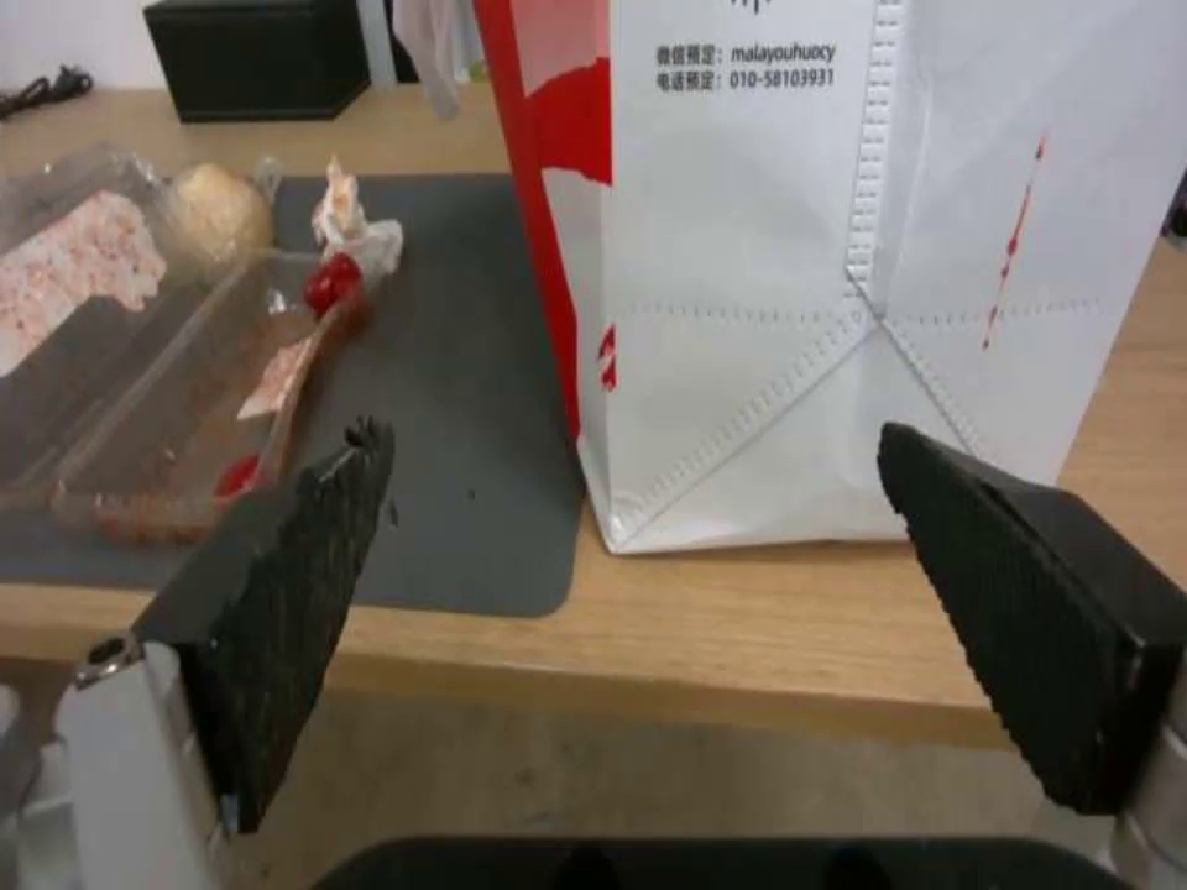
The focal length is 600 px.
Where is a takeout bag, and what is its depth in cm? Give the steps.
Pixel: (822, 220)
Opposite edges: (538, 276), (1139, 276)
Span in pixels = 1139 - 538 = 601 px
True span: about 23.6 cm
Depth = focal length * true span / span in pixels = 600 * 23.6 / 601 = 23.6 cm
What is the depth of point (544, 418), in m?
0.359
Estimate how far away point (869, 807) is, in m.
0.958
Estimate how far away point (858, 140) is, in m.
0.206
